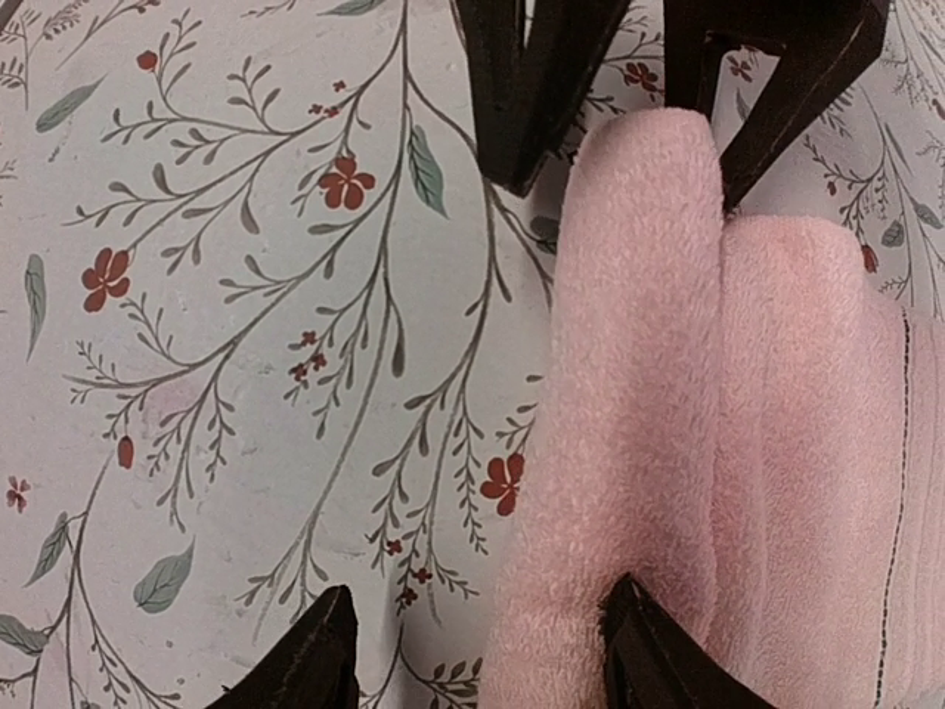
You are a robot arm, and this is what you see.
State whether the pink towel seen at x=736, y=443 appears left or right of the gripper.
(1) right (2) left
1
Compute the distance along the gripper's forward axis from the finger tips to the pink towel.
2.4cm.
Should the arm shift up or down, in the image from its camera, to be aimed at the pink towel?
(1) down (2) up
2
